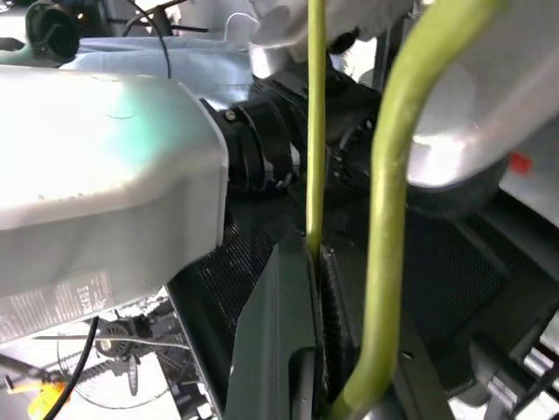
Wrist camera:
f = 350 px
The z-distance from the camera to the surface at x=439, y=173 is 0.229 m.
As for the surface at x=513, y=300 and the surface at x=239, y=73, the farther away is the surface at x=239, y=73.
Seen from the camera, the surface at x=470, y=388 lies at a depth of 0.345 m.
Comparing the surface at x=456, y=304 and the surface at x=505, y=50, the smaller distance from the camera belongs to the surface at x=505, y=50.
